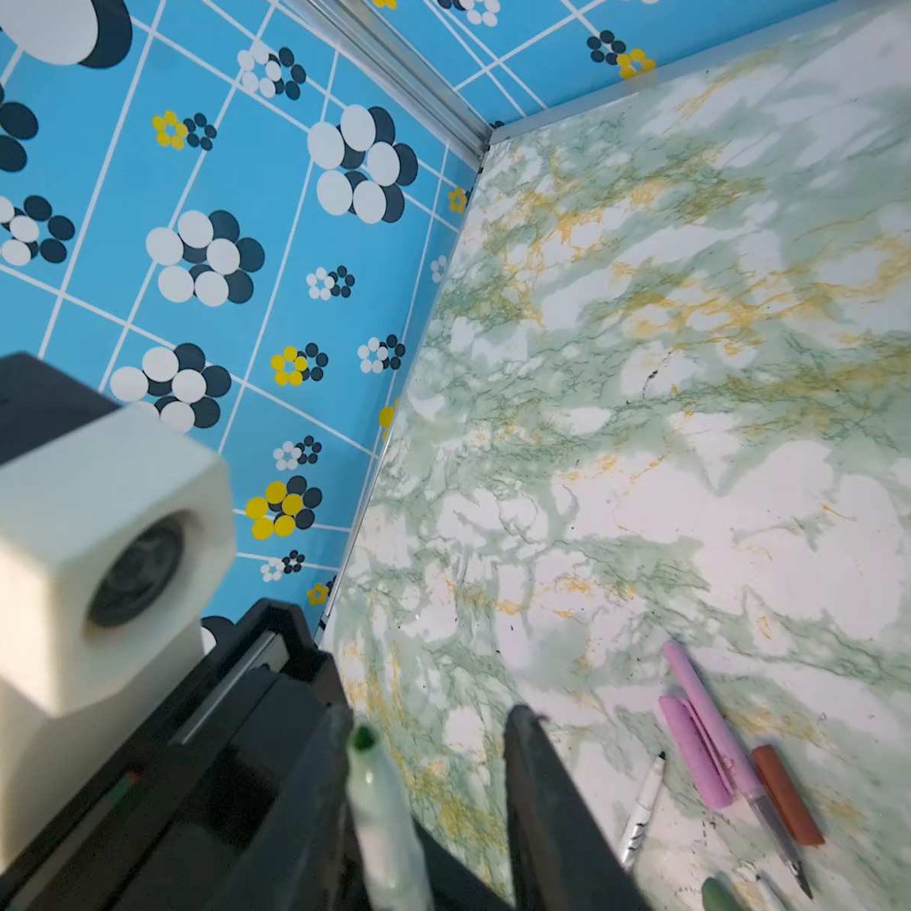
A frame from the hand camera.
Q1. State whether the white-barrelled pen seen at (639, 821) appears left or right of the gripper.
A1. Right

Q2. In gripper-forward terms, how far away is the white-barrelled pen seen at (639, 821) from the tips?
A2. About 0.120 m

